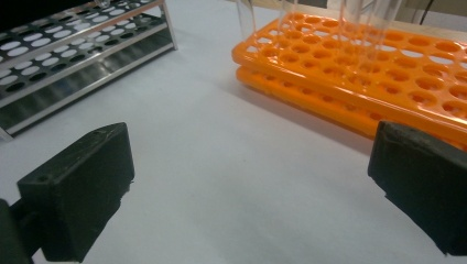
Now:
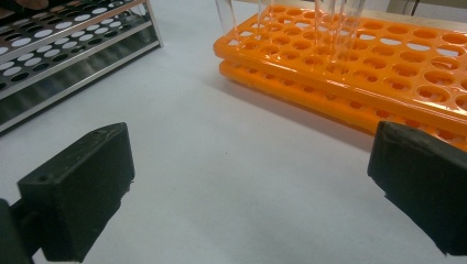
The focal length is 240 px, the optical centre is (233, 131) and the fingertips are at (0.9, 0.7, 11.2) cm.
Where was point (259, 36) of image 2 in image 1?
[277, 43]
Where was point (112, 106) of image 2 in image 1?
[128, 108]
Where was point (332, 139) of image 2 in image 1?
[349, 149]
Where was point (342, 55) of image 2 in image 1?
[364, 66]
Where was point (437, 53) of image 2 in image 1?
[461, 67]
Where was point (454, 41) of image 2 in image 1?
out of view
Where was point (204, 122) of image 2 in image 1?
[221, 128]
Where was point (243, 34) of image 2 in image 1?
[261, 41]
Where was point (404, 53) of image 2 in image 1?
[427, 66]
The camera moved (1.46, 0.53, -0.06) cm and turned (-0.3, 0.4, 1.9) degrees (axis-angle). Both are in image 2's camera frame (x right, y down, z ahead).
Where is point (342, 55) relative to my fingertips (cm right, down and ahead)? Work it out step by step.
In image 1: (364, 66)
Lens distortion: small
With the camera's turn undone = (364, 66) rotated by (0.3, -0.4, -1.9) degrees = (360, 61)
Shift in x = 360 - 342 = 18 px
Pixels from centre = 360 - 233 = 127 px
Depth = (focal length * move right - pixels from centre * move ahead) / shift = (240 * 1.46 - 127 * (-0.06)) / 18 = (350.4 - (-7.62)) / 18 = 358.02 / 18 = 19.9 cm
Right of the camera = (x - centre x) * depth / focal length = (342 - 233) * 19.9 / 240 = 9.0 cm
Down from the camera = (y - centre y) * depth / focal length = (55 - 131) * 19.9 / 240 = -6.3 cm
Offset = (right, down, depth) - fingertips = (9.0, -6.3, 19.9) - (0.9, 0.7, 11.2) = (8.1, -7.0, 8.7) cm
Is that point where the fingertips would close? no
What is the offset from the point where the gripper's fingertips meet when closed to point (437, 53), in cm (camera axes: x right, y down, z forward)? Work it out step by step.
In image 1: (461, 67)
Lens distortion: small
With the camera's turn undone = (461, 67) rotated by (0.3, -0.4, -1.9) degrees = (456, 59)
Shift in x = 456 - 437 = 19 px
Pixels from centre = 456 - 233 = 223 px
Depth = (focal length * move right - pixels from centre * move ahead) / shift = (240 * 1.46 - 223 * (-0.06)) / 19 = (350.4 - (-13.38)) / 19 = 363.78 / 19 = 19.1 cm
Right of the camera: about 16.4 cm
Down from the camera: about -6.3 cm
Offset = (right, down, depth) - fingertips = (16.4, -6.3, 19.1) - (0.9, 0.7, 11.2) = (15.5, -7.0, 7.9) cm
Is that point where the fingertips would close? no
